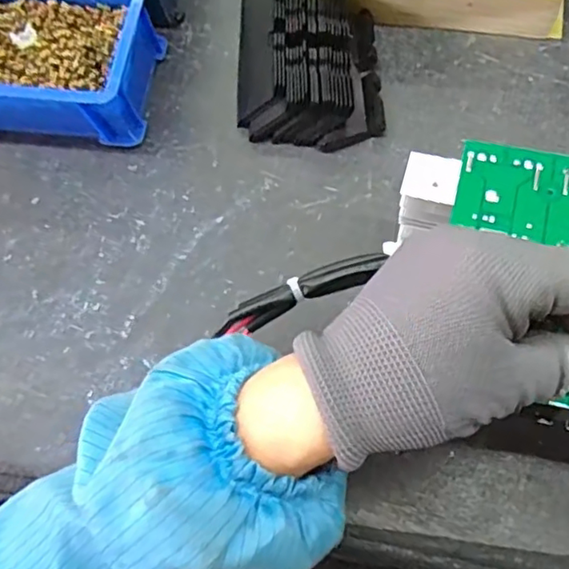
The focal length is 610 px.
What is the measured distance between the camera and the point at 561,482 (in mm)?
314

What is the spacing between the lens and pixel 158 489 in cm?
20.8

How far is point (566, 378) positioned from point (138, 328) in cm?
25.3

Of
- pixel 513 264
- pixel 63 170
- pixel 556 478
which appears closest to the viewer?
pixel 513 264

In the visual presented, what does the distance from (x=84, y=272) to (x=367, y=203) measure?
0.610 feet

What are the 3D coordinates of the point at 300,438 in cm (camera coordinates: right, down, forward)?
(0.6, 5.5, 21.5)

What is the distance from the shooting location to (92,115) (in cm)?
39.9

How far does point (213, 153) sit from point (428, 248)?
0.769 ft

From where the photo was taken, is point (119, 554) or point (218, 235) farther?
point (218, 235)

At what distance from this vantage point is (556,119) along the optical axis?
397mm

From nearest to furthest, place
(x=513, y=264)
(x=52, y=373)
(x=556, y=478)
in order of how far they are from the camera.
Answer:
(x=513, y=264)
(x=556, y=478)
(x=52, y=373)

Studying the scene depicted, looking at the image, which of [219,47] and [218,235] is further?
[219,47]

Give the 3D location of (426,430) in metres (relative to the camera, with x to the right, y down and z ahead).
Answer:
(0.050, 0.052, 0.208)

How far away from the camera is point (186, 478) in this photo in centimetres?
20.9

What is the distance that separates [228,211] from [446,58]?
191mm

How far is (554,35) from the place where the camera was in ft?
1.37

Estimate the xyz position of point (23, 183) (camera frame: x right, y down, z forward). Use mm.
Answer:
(-174, -67, 434)

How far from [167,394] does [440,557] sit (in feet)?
0.60

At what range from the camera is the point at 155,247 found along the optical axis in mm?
402

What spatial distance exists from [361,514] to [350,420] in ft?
0.46

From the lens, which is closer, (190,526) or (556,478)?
(190,526)

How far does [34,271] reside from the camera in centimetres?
40.7

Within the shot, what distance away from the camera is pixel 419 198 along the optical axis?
11.88 inches
